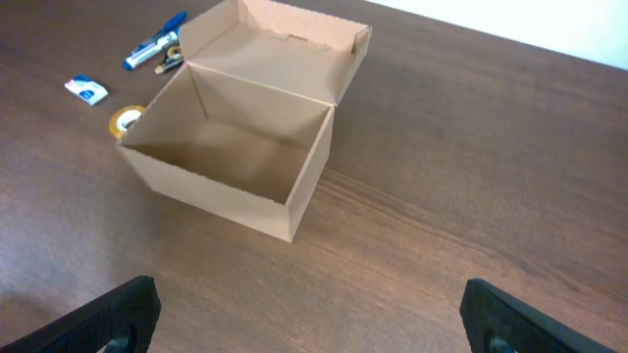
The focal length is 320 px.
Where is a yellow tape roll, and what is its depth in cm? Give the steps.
Location: (116, 126)
Edges: (112, 133), (136, 104)
Apparent size = √((136 − 112)² + (133 − 104)²) = 38 px
Actual size ≈ 5.3 cm
Depth = focal length × actual size ÷ apparent size = 320 × 5.3 ÷ 38 = 44.6 cm
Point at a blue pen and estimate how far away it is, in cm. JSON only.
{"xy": [164, 38], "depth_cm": 53.2}
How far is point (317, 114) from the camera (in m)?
0.37
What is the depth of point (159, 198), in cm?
40.5
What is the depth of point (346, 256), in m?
0.37
